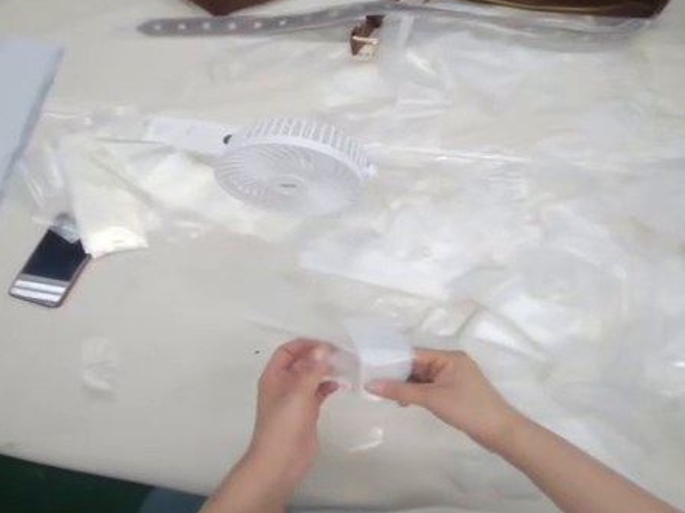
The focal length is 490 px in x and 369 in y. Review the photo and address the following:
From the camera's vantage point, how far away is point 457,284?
614 mm

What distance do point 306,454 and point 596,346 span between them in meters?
0.367

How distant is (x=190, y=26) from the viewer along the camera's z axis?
69.8 cm

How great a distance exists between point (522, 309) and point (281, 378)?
1.004ft

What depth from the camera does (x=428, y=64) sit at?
26.47 inches

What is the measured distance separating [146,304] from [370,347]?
0.323 m

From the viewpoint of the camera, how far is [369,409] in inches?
24.08

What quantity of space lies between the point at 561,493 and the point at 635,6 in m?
0.766

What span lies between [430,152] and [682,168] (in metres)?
0.316

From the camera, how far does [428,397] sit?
430 millimetres

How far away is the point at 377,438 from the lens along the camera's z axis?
0.600m

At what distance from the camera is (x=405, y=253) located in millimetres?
628

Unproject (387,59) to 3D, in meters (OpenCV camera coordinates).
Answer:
(0.062, -0.365, 0.650)

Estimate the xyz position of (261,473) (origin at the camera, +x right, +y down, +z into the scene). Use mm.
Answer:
(-65, 223, 398)

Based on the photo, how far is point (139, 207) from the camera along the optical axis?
64.1 cm

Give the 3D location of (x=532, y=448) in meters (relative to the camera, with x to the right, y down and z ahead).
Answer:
(0.139, 0.187, 0.388)

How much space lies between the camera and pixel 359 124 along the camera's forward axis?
672 mm

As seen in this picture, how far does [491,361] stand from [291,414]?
271 millimetres
